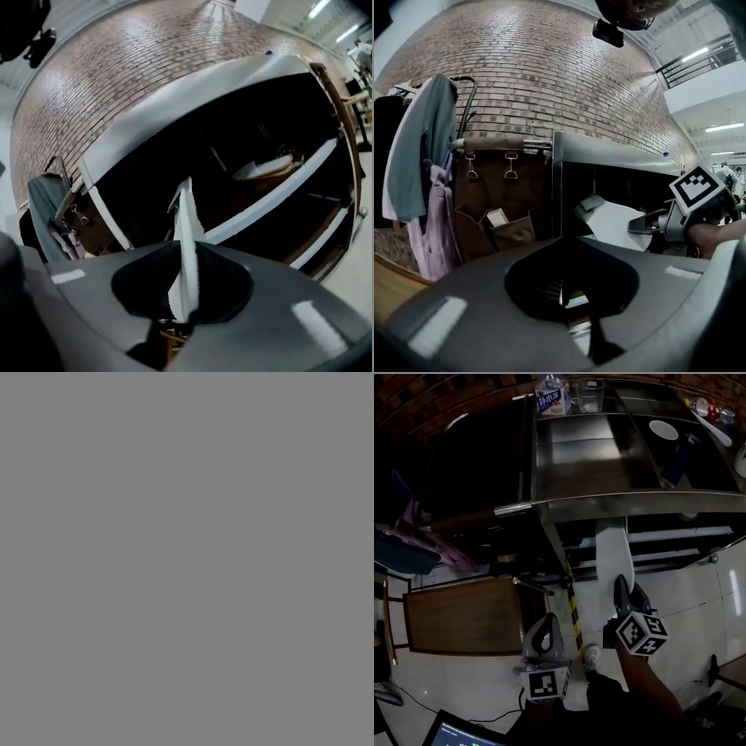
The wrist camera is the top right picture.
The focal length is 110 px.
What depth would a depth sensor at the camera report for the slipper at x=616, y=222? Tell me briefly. Approximately 24.7 cm.
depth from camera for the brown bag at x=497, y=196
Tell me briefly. Depth: 26.5 cm.
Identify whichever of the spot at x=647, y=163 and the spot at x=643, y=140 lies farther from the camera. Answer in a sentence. The spot at x=643, y=140 is farther.
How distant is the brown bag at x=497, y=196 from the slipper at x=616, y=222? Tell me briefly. Around 31.3 cm, point to point.
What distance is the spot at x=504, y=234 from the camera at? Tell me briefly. 21.8 cm.
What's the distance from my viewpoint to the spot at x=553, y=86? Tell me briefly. Depth: 70.6 cm.
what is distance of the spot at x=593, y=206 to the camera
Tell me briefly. Looks like 33.6 cm.
